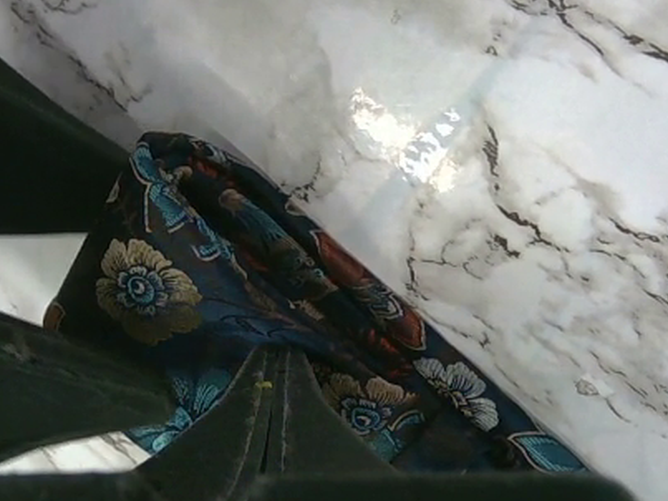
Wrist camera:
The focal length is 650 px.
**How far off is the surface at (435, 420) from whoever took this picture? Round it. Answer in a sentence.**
The camera is 0.15 m from the surface at (435, 420).

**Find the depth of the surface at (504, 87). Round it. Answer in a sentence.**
Its depth is about 0.13 m.

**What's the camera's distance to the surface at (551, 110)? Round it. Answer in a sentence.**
I'd say 0.13 m.

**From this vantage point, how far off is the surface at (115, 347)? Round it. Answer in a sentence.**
I'd estimate 0.15 m.

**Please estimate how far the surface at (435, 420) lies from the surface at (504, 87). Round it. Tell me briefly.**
Best guess: 0.08 m.

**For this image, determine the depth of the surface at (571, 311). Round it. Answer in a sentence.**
The depth is 0.14 m.

